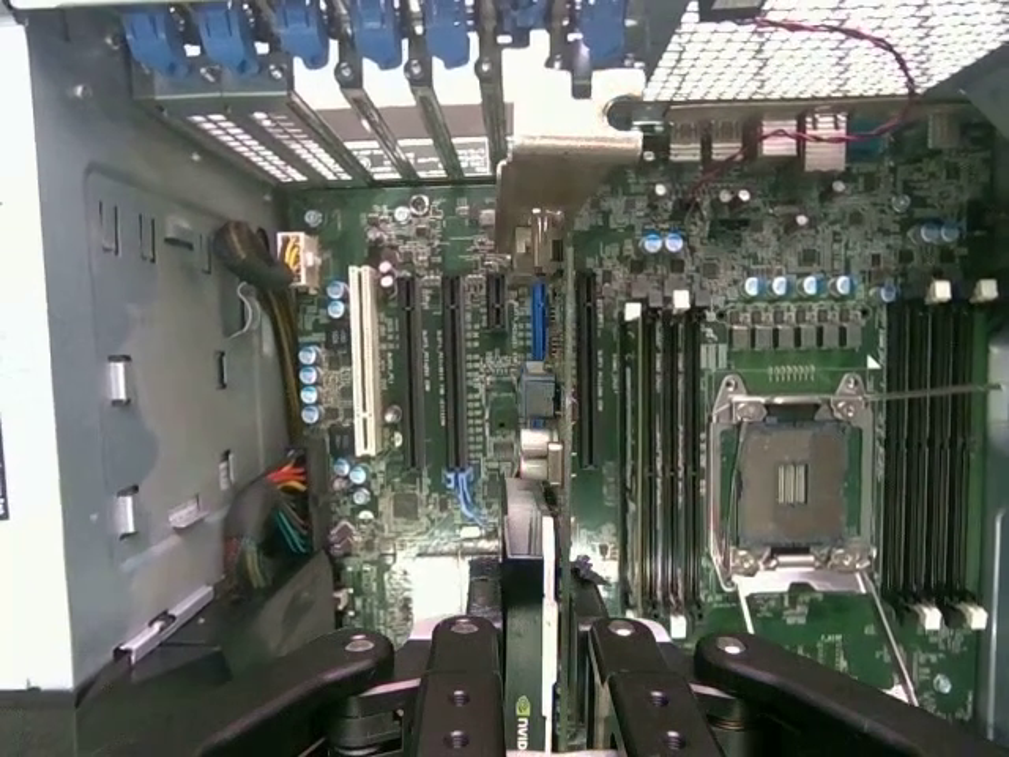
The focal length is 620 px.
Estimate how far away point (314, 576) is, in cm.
26.0
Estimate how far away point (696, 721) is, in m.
0.078
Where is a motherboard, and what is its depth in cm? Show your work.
Position in the image: (773, 331)
Edges: (331, 464), (982, 418)
Size in pixels = sqrt((982 - 331)^2 + (464 - 418)^2) = 653 px
Physical size ≈ 30.4 cm
Distance = focal length * physical size / size in pixels = 620 * 30.4 / 653 = 28.9 cm
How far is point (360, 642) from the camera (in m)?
0.099
